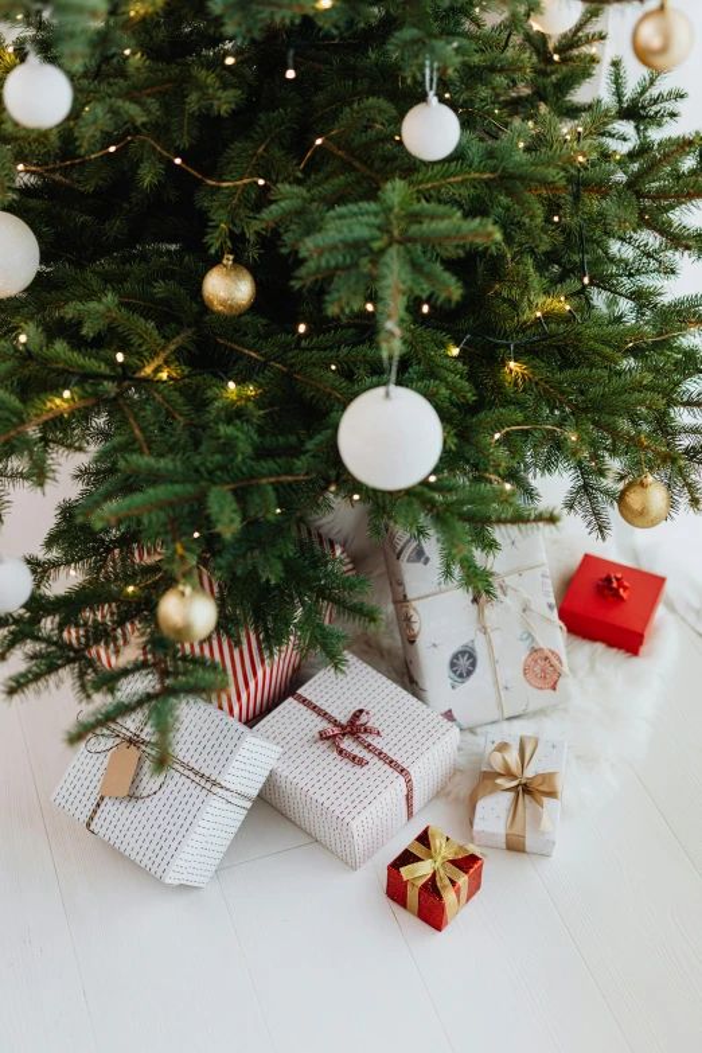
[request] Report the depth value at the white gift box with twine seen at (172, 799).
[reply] Somewhere near 5.8 ft.
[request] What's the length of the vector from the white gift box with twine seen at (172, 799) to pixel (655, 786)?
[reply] My estimate is 2.0 ft.
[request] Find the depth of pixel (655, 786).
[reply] I'd estimate 6.3 ft.
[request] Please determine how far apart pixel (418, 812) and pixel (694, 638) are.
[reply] About 1.6 ft, straight-line.
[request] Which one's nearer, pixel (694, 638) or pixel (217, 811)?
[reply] Looks like pixel (217, 811).
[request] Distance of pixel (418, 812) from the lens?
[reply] Around 6.2 ft.
